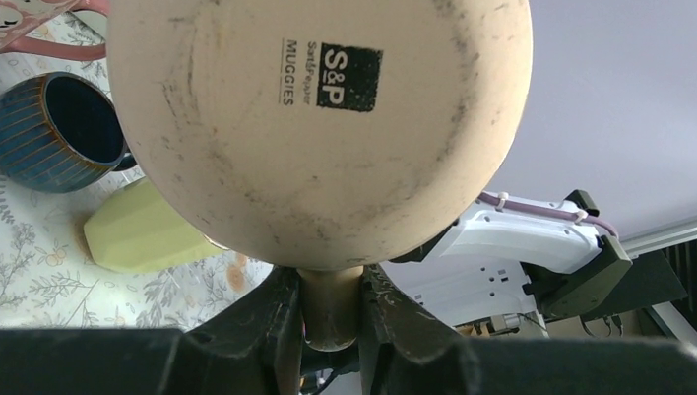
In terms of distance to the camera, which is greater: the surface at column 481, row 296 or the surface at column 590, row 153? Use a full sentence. Given the surface at column 481, row 296 and the surface at column 590, row 153, the farther one from the lens is the surface at column 590, row 153.
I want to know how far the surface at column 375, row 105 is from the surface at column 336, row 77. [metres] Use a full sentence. The Euclidean distance from the surface at column 375, row 105 to the surface at column 336, row 77 measures 0.009m.
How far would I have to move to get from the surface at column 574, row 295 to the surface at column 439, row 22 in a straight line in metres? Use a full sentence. The segment joining the surface at column 574, row 295 and the surface at column 439, row 22 has a length of 0.452m.
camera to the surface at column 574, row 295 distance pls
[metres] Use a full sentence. Looking through the camera, the surface at column 574, row 295 is about 0.449m away.
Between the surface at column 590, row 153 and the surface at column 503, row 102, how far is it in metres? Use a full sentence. The 3D distance between the surface at column 503, row 102 and the surface at column 590, row 153 comes to 0.800m.
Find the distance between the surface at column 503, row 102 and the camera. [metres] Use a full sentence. From the lens, the surface at column 503, row 102 is about 0.087m away.
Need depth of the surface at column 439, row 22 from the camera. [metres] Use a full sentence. Looking through the camera, the surface at column 439, row 22 is about 0.079m away.
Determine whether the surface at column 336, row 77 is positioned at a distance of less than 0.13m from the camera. yes
